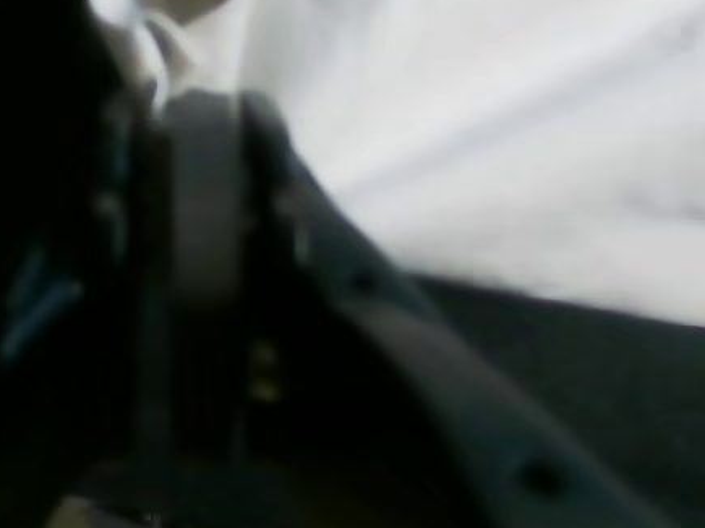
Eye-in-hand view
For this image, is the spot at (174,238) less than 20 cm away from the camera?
yes
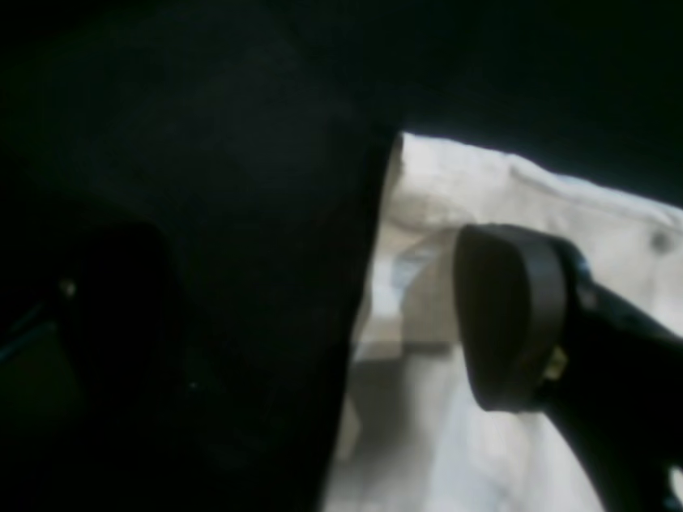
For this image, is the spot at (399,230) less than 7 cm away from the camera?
no
